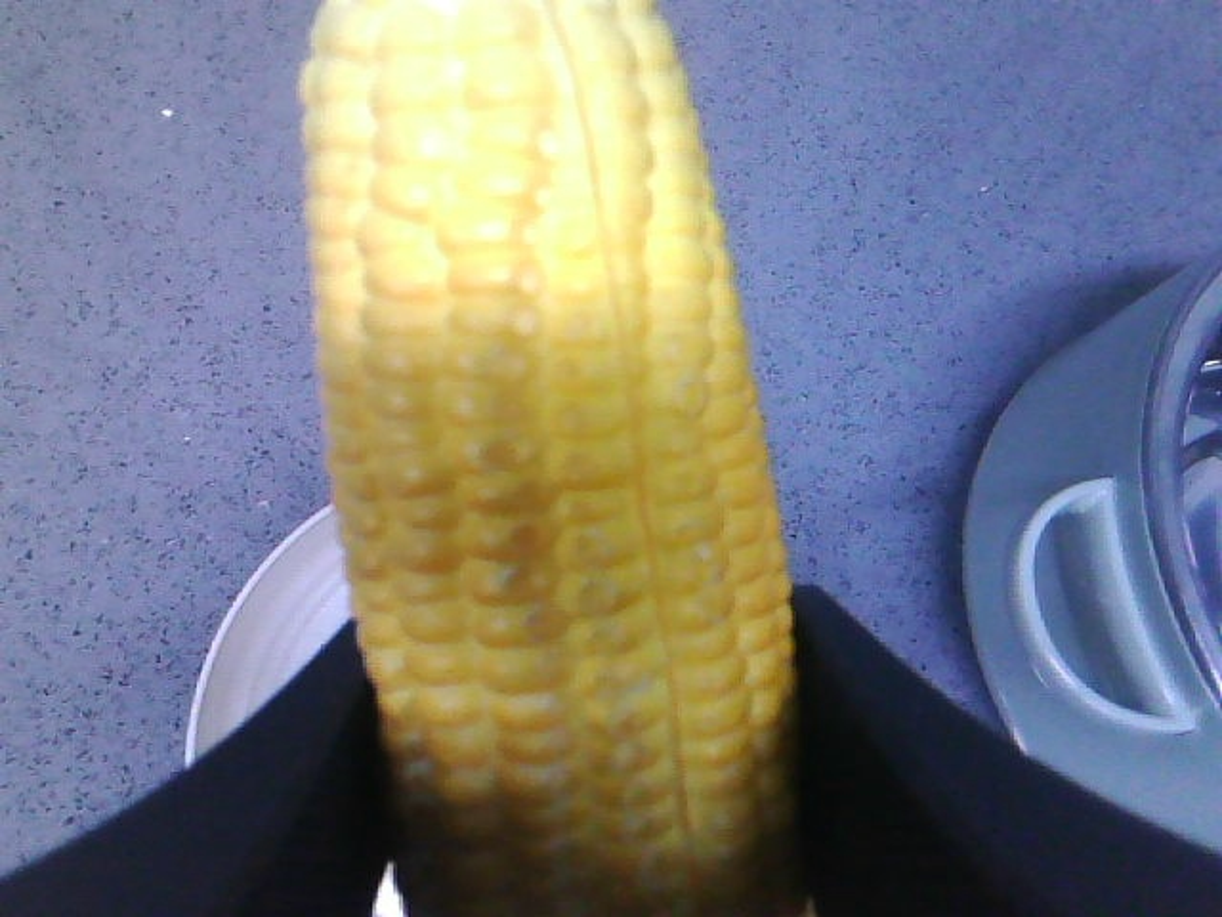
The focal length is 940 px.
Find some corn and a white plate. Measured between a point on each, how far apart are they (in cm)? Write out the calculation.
Corn: pixel (548, 459), depth ~ 8.8 cm
White plate: pixel (291, 610), depth ~ 34.3 cm
Offset in the image plane ~ 12.3 cm
Depth offset = 34.3 - 8.8 = 25.5 cm
Straight-line distance = sqrt(offset in the image plane**2 + depth offset**2) = sqrt(12.3**2 + 25.5**2) = 28.3 cm
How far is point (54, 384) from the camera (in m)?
0.382
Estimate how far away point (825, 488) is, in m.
0.396
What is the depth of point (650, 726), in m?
0.092
